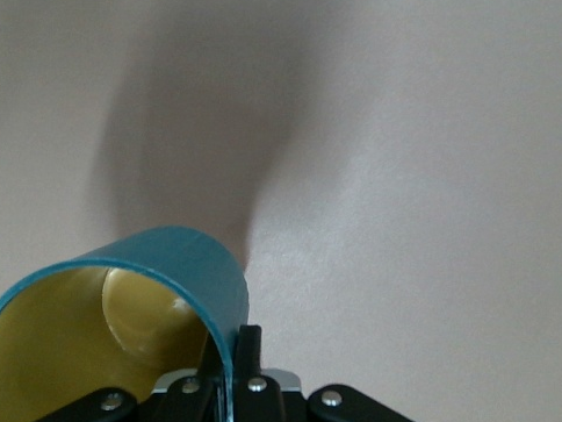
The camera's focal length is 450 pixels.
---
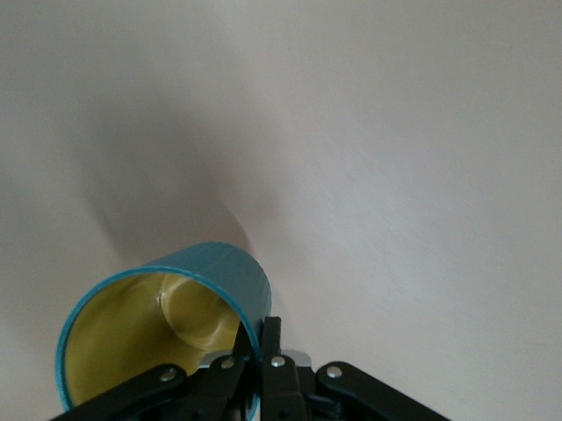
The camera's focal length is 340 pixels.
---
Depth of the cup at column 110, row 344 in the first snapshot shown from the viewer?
203 millimetres
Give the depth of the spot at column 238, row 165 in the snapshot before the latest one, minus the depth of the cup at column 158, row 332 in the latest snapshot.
52 millimetres
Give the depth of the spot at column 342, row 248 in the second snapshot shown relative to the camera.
264 millimetres
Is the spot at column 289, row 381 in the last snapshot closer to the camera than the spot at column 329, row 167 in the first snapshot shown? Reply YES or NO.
YES
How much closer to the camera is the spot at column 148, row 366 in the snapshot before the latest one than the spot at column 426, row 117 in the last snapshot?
39 millimetres
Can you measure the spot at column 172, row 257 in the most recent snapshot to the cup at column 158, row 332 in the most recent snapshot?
59 millimetres
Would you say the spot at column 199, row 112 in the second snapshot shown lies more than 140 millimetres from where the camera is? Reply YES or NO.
YES
